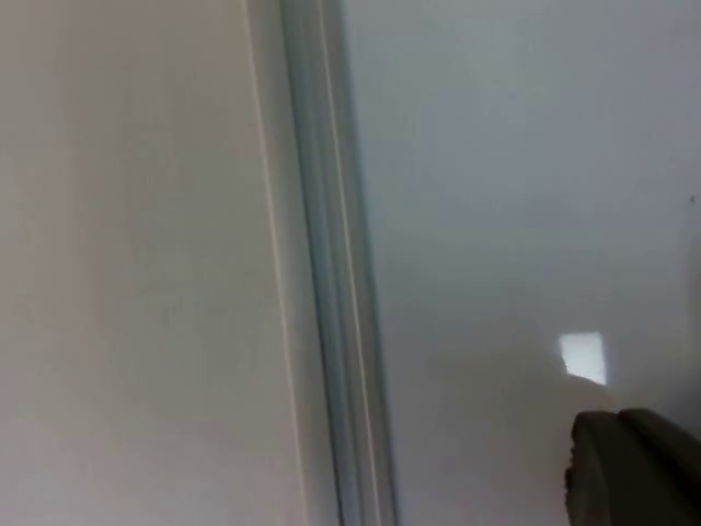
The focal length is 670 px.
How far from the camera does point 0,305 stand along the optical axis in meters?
0.126

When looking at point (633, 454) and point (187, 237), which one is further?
point (187, 237)

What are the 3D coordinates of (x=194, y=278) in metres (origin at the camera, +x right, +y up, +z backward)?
(-0.031, -0.001, -0.129)

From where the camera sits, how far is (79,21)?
0.419 feet

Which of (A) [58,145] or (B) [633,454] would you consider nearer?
(B) [633,454]

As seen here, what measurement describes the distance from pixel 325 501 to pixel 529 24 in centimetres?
10.1

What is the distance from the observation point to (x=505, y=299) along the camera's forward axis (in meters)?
0.133

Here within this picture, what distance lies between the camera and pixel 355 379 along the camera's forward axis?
0.131 meters

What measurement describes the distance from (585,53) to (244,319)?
0.085m

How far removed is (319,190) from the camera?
0.428ft

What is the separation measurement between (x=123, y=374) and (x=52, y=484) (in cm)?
2.4

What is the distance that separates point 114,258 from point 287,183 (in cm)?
3.6

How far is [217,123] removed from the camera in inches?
5.10

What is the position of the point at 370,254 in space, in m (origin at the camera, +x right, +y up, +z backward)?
(0.003, 0.004, -0.131)

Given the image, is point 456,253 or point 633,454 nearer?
point 633,454

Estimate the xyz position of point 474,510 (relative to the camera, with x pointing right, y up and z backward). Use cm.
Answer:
(2.4, -4.6, -13.3)

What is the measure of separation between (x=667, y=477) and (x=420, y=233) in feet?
0.199

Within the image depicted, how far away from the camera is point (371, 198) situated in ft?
0.430

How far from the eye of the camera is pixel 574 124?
0.134 meters

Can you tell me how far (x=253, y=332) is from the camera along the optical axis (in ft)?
0.426

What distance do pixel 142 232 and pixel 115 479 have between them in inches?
1.85
